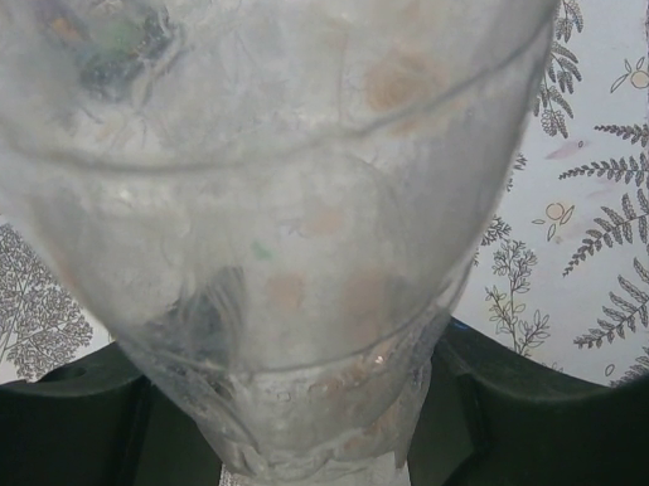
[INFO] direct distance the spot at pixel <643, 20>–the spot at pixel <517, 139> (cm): 8.0
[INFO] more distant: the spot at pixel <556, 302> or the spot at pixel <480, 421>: spot at pixel <556, 302>
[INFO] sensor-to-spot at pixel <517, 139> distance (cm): 22.9
